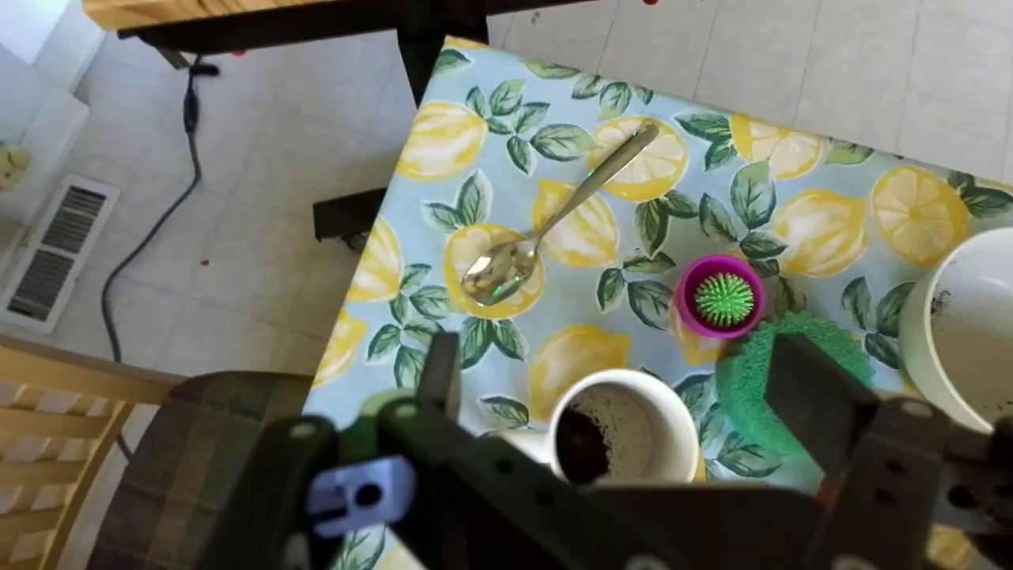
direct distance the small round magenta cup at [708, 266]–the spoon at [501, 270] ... 14.9 cm
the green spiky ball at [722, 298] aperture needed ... 4.0 cm
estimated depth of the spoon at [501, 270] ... 42.0 cm
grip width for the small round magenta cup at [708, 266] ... 6.1 cm
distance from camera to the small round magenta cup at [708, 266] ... 41.5 cm
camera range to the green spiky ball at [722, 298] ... 40.9 cm
